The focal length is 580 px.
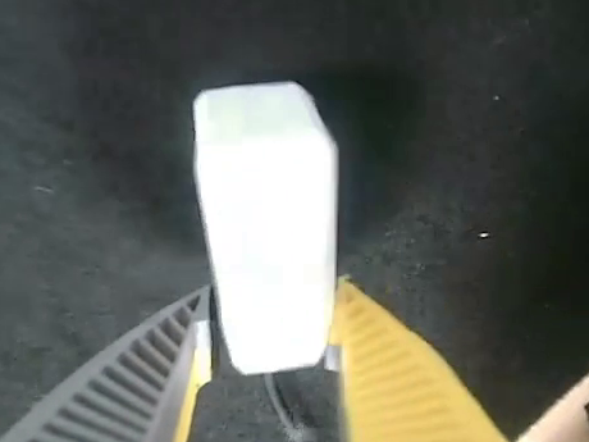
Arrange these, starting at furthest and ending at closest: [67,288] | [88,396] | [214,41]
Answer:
1. [67,288]
2. [214,41]
3. [88,396]

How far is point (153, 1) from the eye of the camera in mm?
109

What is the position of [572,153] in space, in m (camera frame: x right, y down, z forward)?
(0.058, -0.014, 0.127)

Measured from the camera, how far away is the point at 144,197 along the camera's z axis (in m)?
0.126

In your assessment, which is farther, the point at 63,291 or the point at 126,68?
the point at 63,291

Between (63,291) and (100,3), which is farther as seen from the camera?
(63,291)

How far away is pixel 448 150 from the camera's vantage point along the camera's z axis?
12.5cm

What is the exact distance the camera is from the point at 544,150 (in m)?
0.126

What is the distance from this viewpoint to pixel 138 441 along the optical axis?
8.4 cm

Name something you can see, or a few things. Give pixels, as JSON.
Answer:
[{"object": "white rectangular outlet block", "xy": [263, 210]}]

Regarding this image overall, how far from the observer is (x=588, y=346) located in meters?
0.149

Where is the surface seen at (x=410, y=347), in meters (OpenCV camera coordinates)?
(0.021, 0.023, 0.109)

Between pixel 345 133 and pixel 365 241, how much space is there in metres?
0.026

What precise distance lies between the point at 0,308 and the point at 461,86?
117 millimetres

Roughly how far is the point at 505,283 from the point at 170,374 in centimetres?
8.2

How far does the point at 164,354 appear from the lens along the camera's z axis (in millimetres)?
106

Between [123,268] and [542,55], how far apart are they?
0.326ft

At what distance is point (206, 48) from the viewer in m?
0.113
